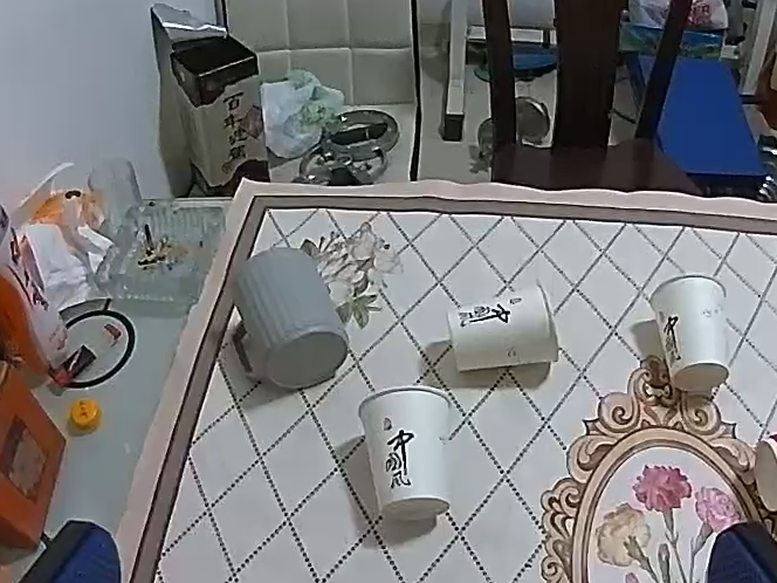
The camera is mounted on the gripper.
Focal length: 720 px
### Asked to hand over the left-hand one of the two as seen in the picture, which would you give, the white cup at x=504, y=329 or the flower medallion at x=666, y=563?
the white cup

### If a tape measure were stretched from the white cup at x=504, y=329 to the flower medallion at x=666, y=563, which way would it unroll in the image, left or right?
right

